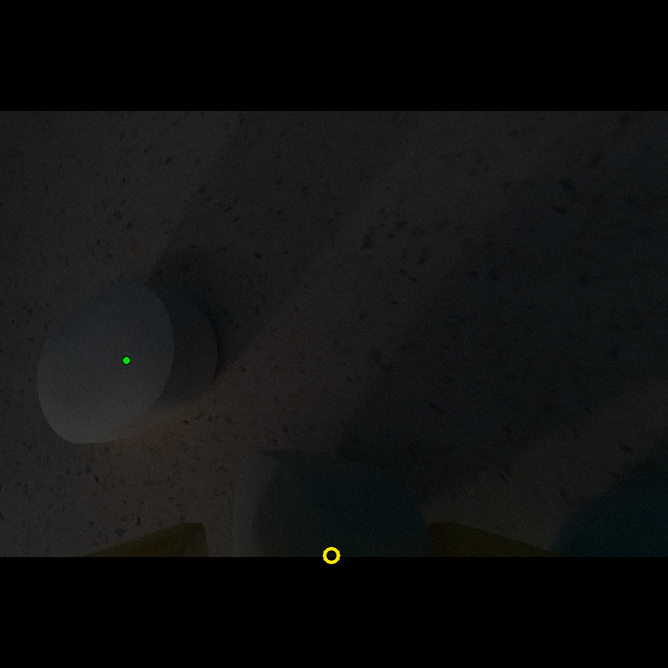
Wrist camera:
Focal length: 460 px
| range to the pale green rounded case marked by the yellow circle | 8.0 cm |
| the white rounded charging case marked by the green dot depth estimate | 12.5 cm |
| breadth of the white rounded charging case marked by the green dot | 4.2 cm |
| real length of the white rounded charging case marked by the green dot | 6.0 cm |
